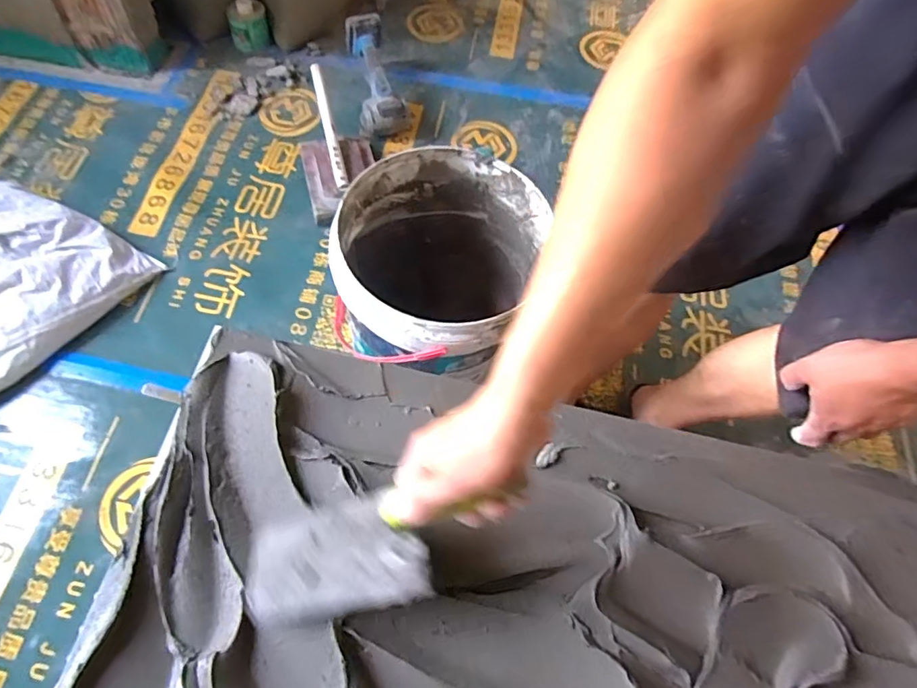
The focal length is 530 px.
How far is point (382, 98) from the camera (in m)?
1.236
